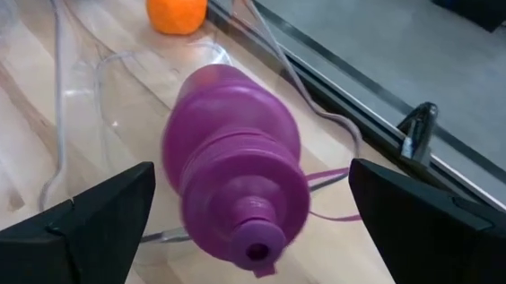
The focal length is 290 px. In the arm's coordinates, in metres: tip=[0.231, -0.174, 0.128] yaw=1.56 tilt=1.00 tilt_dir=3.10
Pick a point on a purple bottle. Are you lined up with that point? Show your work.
Purple bottle: pixel (233, 177)
Where the gripper would land if it went straight down: (259, 179)
Gap right in the picture ~ -0.011 m
Gap up in the picture ~ -0.004 m
Picture right, in the arm's axes = (cos(yaw), sin(yaw)) = (cos(1.56), sin(1.56)) = (0.011, 1.000)
Picture up, in the arm's axes = (-sin(yaw), cos(yaw)) = (-1.000, 0.011)
Move = gap right * picture right + gap up * picture up = -0.011 * (0.011, 1.000) + (-0.004) * (-1.000, 0.011) = (0.004, -0.011) m
New position = tip + move = (0.231, -0.174) + (0.004, -0.011) = (0.235, -0.185) m
Distance to move = sqrt(0.004**2 + (-0.011)**2) = 0.012 m
Lined up (within 0.02 m)? 0.012 < 0.02, so yes
